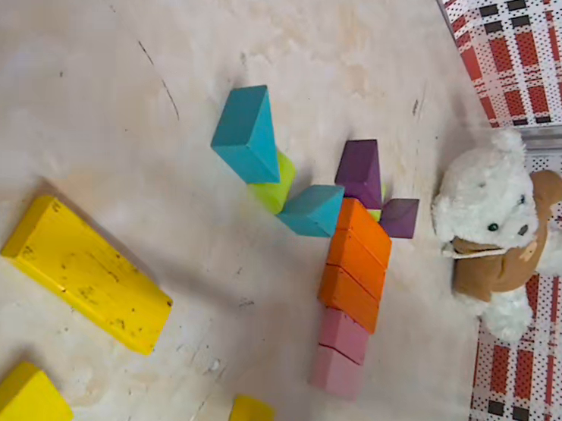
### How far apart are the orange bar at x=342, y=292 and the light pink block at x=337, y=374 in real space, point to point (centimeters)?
about 6.2 centimeters

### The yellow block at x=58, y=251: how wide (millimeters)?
about 31 millimeters

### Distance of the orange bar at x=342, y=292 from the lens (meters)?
about 0.421 meters

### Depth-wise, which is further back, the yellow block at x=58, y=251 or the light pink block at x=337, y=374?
the light pink block

